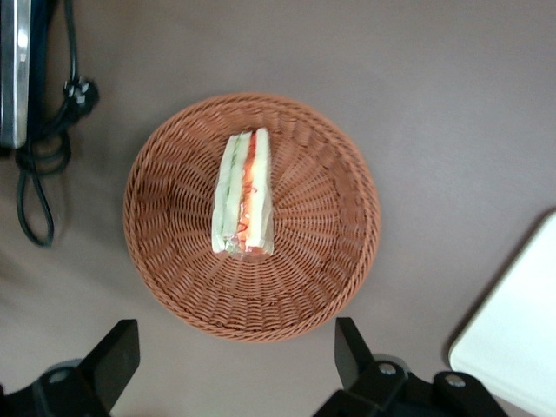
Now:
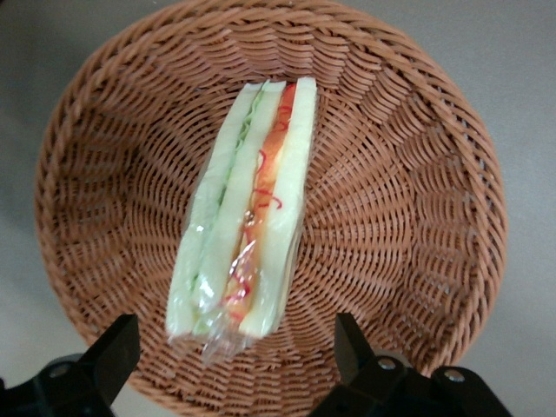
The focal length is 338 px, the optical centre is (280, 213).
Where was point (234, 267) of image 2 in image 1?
[238, 219]
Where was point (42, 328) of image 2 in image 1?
[119, 310]
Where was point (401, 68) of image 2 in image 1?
[304, 119]
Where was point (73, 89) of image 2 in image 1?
[143, 154]
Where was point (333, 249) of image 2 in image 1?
[293, 219]
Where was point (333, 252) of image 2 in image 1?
[293, 220]
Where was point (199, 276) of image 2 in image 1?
[224, 226]
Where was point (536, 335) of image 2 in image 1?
[425, 253]
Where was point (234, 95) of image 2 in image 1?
[225, 142]
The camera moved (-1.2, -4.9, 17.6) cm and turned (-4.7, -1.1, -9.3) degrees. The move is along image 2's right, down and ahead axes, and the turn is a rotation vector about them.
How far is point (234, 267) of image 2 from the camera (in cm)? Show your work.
Same point in image 1: (238, 219)
Lens distortion: small
With the camera's turn undone = (238, 219) rotated by (4.7, 1.1, 9.3) degrees = (246, 185)
Disparity in y = 185 - 267 = -82 px
Pixels from centre = 185 - 213 = -28 px
Depth = (focal length * move down - pixels from centre * move ahead) / disparity = (338 * (-4.9) - (-28) * 17.6) / (-82) = (-1656.2 - (-492.8)) / (-82) = -1163.4 / (-82) = 14.2 cm
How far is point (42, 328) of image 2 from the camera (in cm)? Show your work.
Same point in image 1: (119, 310)
Lens distortion: small
With the camera's turn undone = (119, 310) rotated by (4.7, 1.1, 9.3) degrees = (118, 254)
Disparity in x = 118 - 42 = 76 px
Pixels from centre = 118 - 280 = -162 px
Depth = (focal length * move right - pixels from centre * move ahead) / disparity = (338 * (-1.2) - (-162) * 17.6) / 76 = (-405.6 - (-2851.2)) / 76 = 2445.6 / 76 = 32.2 cm
